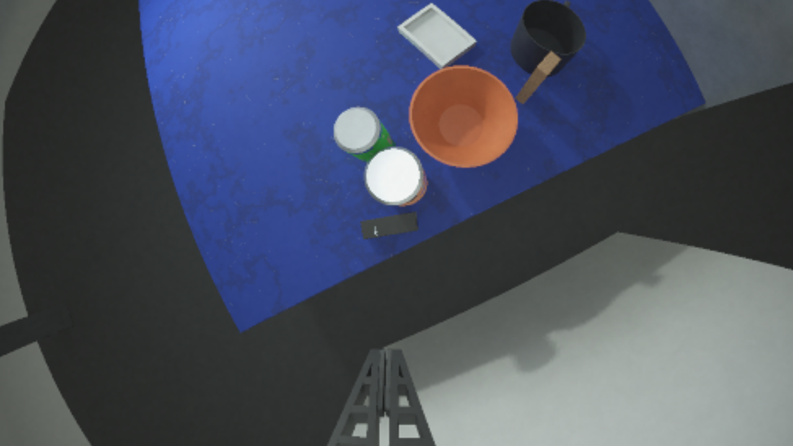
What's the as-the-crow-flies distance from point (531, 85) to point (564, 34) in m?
0.148 metres
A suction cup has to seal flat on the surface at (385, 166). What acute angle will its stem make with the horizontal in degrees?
90°
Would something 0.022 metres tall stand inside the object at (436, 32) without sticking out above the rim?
No
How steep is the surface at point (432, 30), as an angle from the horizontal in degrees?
0°
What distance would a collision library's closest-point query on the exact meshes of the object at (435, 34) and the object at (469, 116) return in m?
0.043 metres
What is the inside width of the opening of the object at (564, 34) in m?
0.092 metres
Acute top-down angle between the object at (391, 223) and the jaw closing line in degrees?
10°
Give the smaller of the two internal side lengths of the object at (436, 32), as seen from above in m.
0.059 metres
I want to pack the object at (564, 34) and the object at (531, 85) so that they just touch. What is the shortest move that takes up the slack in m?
0.021 metres
